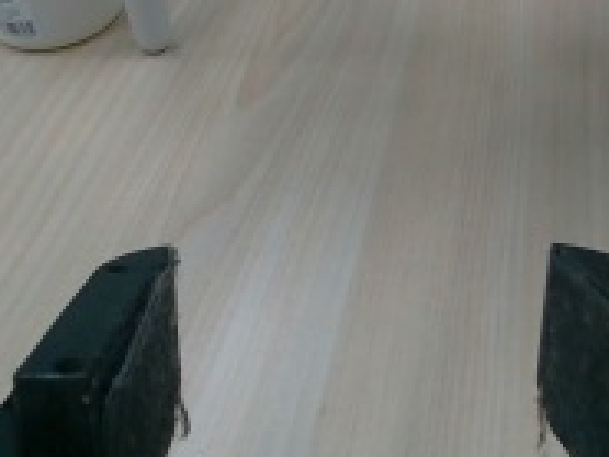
what is distance between the spot at pixel (587, 87) and the spot at pixel (429, 241)
I need it in cm. Return JSON. -> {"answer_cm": 11.2}
Any idea how far the spot at pixel (8, 287) is from the spot at pixel (376, 162), in cm? Return JSON. -> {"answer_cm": 14.4}
Give me the depth of the spot at pixel (429, 241). I need it in cm. Return JSON. -> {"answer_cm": 25.2}
Tell me how far into the scene the spot at pixel (439, 313) sits, measured from the camera. I need it in cm. Return JSON. -> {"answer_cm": 23.1}
Tell me how far into the scene the spot at pixel (337, 116) sits, measured from the camera. I need it in cm. Return JSON. -> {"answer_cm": 30.1}
How far off is the spot at pixel (587, 87) from whoever took this picture, in cm? Return JSON. -> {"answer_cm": 30.3}
What's the range from the camera to the spot at pixel (189, 87), in cm? Return JSON. -> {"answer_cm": 32.2}
how far away is the spot at pixel (439, 313) from the spot at pixel (337, 116)
I need it in cm. Return JSON. -> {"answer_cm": 10.6}
